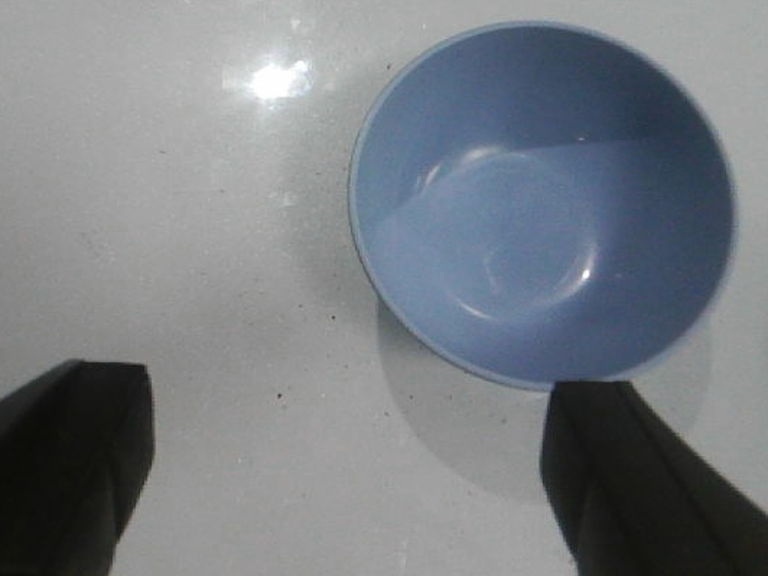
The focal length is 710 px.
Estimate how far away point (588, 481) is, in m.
0.090
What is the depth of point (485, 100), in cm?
28.7
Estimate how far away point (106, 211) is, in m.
0.305
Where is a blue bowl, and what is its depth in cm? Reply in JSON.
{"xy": [543, 210], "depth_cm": 29.8}
